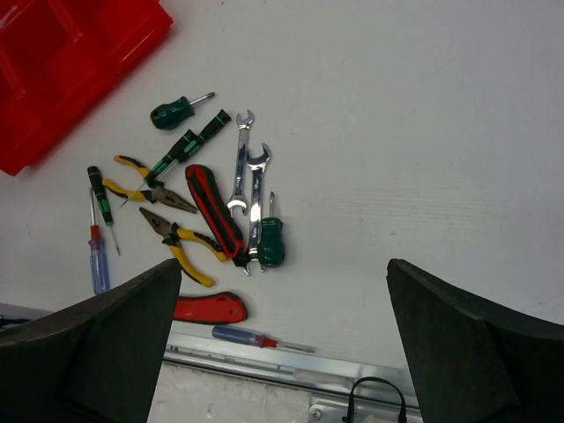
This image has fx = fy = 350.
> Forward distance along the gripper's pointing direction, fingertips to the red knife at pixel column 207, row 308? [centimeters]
11.7 centimeters
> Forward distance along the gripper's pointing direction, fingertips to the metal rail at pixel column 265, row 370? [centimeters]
5.5 centimeters
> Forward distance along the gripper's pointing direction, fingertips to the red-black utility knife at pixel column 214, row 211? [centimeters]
21.9 centimeters
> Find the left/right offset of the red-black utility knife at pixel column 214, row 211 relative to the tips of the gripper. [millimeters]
left by 88 millimeters
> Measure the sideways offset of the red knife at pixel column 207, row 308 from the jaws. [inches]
left by 3.7 inches
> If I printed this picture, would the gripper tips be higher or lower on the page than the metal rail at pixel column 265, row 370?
higher
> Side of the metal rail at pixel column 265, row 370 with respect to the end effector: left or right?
left
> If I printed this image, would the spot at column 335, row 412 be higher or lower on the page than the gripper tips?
lower
